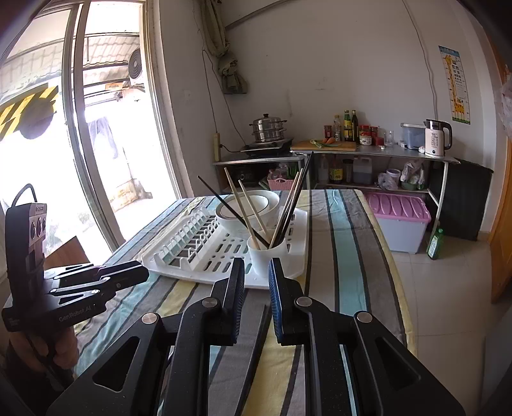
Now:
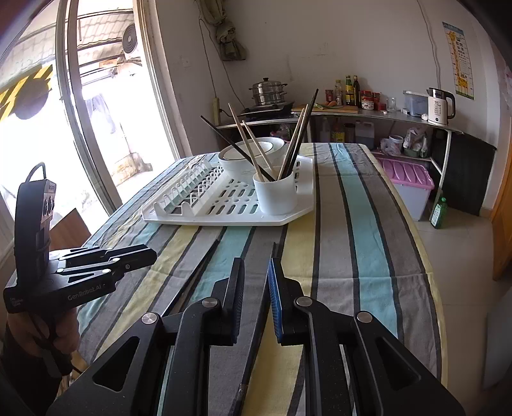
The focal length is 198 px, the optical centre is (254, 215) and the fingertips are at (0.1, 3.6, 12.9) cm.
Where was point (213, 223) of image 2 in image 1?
[209, 281]
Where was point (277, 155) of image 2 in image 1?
[272, 214]
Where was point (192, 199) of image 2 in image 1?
[190, 252]
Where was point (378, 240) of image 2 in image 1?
[362, 303]
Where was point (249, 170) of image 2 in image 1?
[243, 229]
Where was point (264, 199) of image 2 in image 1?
[257, 262]
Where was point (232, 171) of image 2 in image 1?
[227, 227]
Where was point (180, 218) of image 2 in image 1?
[178, 272]
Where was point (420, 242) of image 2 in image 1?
[404, 301]
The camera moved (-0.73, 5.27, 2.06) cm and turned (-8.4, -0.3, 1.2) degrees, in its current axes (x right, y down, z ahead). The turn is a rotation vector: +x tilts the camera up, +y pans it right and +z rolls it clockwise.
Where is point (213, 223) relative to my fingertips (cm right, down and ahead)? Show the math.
Match in image 1: (209, 281)
Lens distortion: too large to triangulate
Depth by eye ≈ 30.1 cm
Right of the camera = (x − centre x) × depth / focal length = (213 − 254) × 30.1 / 198 = -6.2 cm
Down from the camera = (y − centre y) × depth / focal length = (223 − 215) × 30.1 / 198 = 1.2 cm
From the fingertips = (right, down, depth) − fingertips = (-6.2, 1.2, 30.1) − (0.1, 3.6, 12.9) = (-6.3, -2.4, 17.2) cm
Would the fingertips close on that exact spot? no
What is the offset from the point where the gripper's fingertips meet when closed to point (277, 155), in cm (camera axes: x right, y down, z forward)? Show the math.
Match in image 1: (272, 214)
Lens distortion: too large to triangulate
Depth by eye ≈ 35.0 cm
Right of the camera ≈ 4.3 cm
Down from the camera ≈ -10.9 cm
From the fingertips = (right, down, depth) − fingertips = (4.3, -10.9, 35.0) − (0.1, 3.6, 12.9) = (4.2, -14.5, 22.1) cm
Would the fingertips close on that exact spot? no
